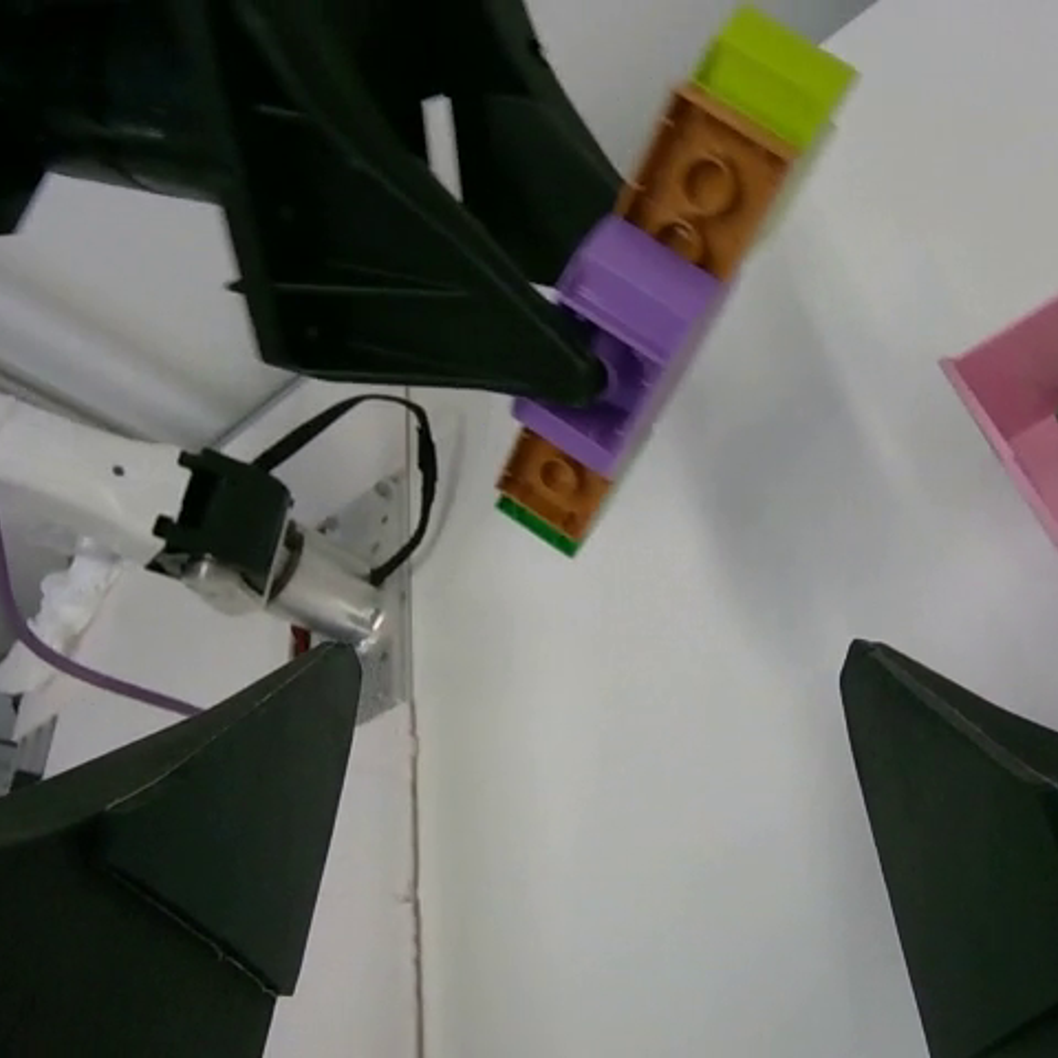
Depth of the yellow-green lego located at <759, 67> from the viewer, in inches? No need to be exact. Roughly 8 in from the viewpoint.
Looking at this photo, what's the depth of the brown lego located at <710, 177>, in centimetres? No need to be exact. Around 20 cm.
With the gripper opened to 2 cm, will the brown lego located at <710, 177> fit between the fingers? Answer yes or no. no
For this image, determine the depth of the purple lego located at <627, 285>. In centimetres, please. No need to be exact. Roughly 20 cm from the viewpoint.
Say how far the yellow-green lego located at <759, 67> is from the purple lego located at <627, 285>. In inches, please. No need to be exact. That's roughly 2 in.
